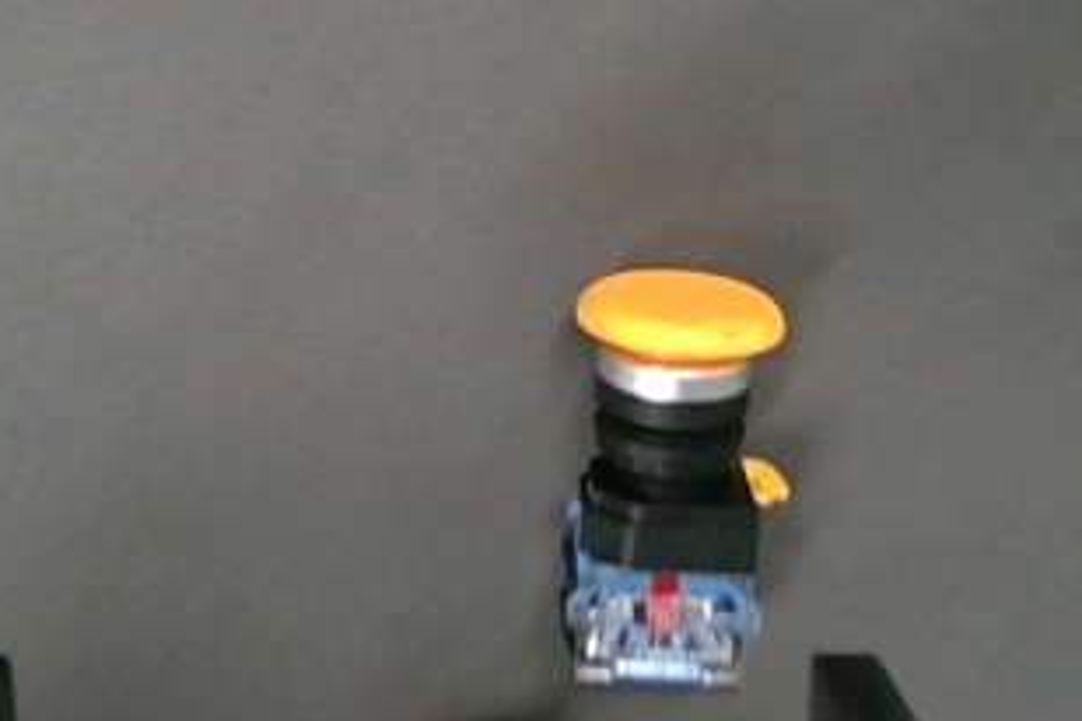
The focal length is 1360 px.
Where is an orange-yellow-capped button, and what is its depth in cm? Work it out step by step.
Pixel: (670, 316)
Edge pixels: (579, 318), (782, 318)
Span in pixels = 782 - 579 = 203 px
Real span ≈ 3.8 cm
Distance = focal length * real span / span in pixels = 1360 * 3.8 / 203 = 25.5 cm
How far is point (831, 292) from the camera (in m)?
0.272
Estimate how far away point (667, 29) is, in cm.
26.2
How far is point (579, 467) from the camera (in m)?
0.279
